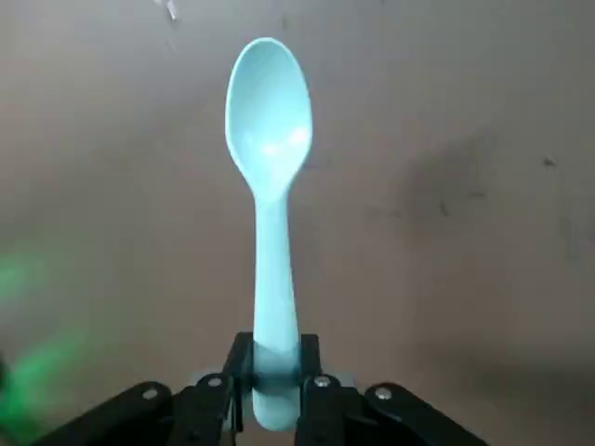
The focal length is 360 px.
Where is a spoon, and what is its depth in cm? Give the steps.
Location: (267, 104)
Edges: (268, 38), (268, 428)
Span in pixels = 428 - 38 = 390 px
Real span: about 14.0 cm
Depth = focal length * real span / span in pixels = 360 * 14.0 / 390 = 12.9 cm
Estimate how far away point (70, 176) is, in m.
0.320
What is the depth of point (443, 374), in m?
0.241
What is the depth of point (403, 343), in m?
0.245
